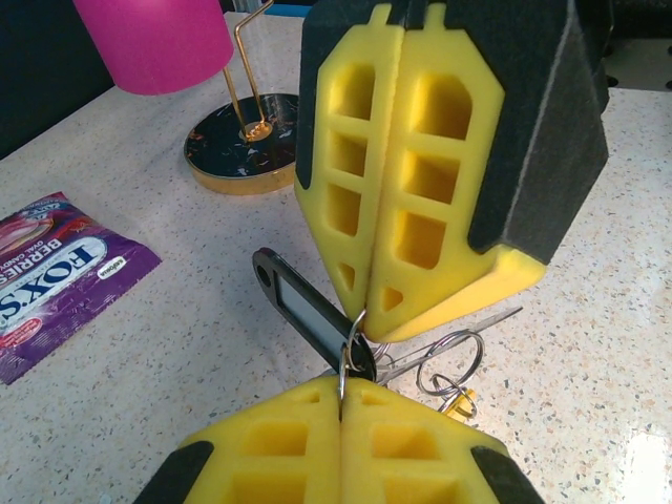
Relative to the gripper's current aim, how far over and up or down is the black tag at pixel <299, 299>? -> left by 0.011 m and up by 0.012 m
How far must you still advance to be level with the black tag at pixel <299, 299>? -> 0.023 m
